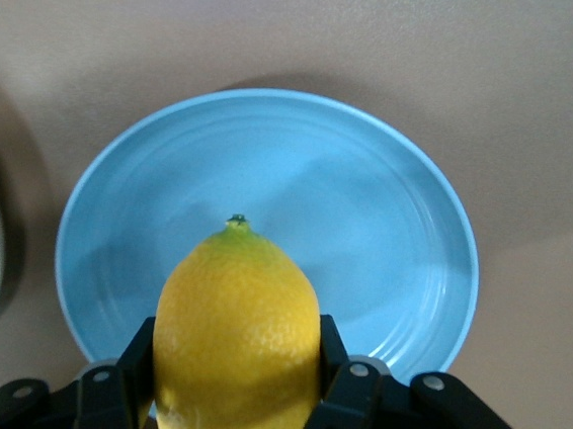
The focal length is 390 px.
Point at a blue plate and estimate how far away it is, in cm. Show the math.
Location: (334, 185)
Endpoints: (62, 216), (474, 245)
Span in pixels = sqrt((474 - 62)**2 + (245 - 216)**2) = 413 px
Physical span ~ 18.0 cm
Depth = focal length * physical span / span in pixels = 390 * 18.0 / 413 = 17.0 cm
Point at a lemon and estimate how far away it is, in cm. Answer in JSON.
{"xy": [237, 328], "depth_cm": 11.2}
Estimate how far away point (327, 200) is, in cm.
18.5
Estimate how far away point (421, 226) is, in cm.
18.0
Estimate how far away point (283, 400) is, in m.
0.11
